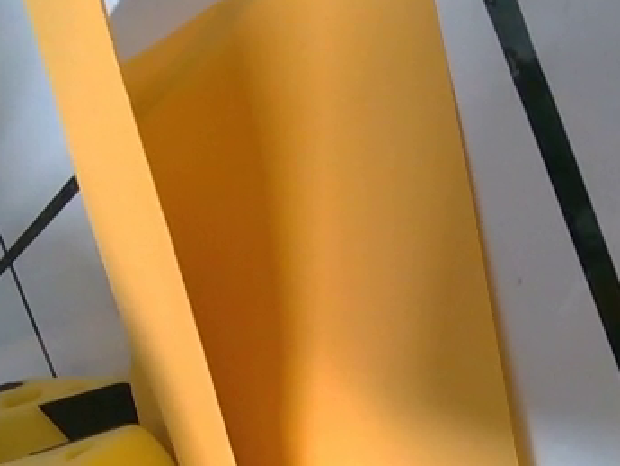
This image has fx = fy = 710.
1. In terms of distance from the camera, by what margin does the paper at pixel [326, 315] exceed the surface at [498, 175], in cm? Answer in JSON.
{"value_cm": 3.1}
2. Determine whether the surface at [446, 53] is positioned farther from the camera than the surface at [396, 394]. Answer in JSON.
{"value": false}
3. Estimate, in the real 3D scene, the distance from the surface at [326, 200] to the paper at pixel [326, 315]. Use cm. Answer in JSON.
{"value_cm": 1.9}
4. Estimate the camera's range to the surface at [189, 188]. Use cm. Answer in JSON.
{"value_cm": 14.0}
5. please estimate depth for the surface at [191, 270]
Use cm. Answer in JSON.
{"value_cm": 14.7}
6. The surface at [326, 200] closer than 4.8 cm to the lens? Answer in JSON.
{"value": false}
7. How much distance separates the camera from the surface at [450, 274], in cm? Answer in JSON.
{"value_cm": 9.4}
